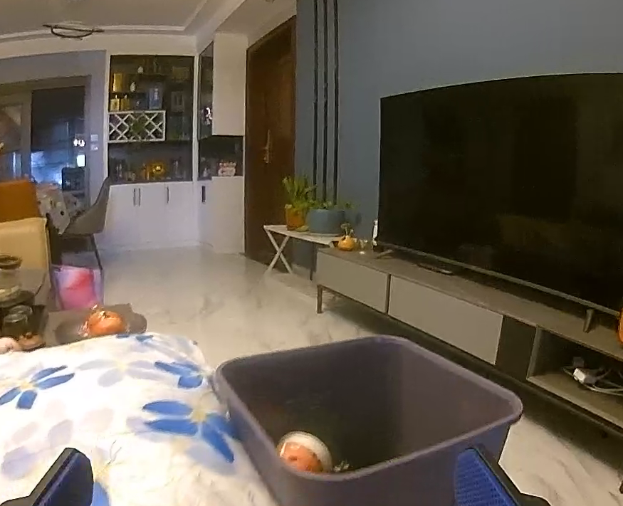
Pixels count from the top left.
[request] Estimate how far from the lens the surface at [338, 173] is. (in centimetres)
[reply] ~306.2 cm.
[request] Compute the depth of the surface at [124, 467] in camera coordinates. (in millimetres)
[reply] ~269 mm.
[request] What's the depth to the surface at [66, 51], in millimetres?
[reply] ~3972 mm.
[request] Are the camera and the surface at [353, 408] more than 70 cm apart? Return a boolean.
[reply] False
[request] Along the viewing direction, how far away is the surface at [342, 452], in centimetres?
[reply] ~49.4 cm.
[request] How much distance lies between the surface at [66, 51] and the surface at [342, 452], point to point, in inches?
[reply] ~199.5 in.
